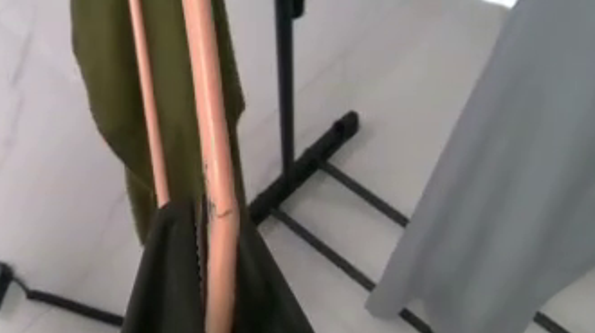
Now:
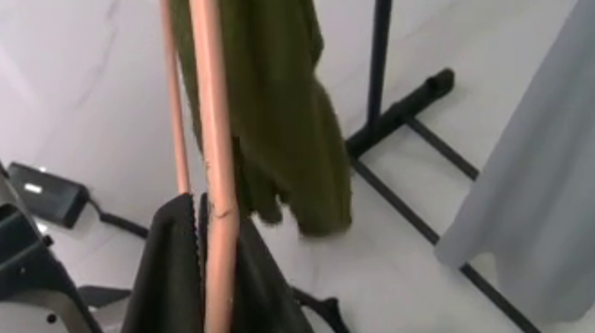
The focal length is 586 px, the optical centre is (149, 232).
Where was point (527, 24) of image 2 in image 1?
[416, 63]
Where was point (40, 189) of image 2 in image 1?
out of view
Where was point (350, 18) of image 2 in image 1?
[253, 70]
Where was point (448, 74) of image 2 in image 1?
[352, 116]
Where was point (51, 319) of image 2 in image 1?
out of view
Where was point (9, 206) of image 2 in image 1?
out of view
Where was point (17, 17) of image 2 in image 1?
out of view
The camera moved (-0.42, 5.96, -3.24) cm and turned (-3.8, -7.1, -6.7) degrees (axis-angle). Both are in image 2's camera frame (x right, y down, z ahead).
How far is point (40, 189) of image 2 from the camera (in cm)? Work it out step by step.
Same point in image 1: out of view, so can't triangulate
Estimated depth ~ 130.4 cm
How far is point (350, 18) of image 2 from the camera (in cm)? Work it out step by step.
Same point in image 1: (253, 70)
Lens distortion: small
Corrected for the turn = (253, 70) rotated by (3.8, 7.1, 6.7) degrees = (355, 40)
Parallax in y = 40 - 18 = 22 px
Pixels from centre = 40 - 232 = -192 px
Depth = (focal length * move down - pixels from centre * move ahead) / parallax = (586 * 5.96 - (-192) * (-3.24)) / 22 = (3492.56 - 622.08) / 22 = 2870.48 / 22 = 130.5 cm
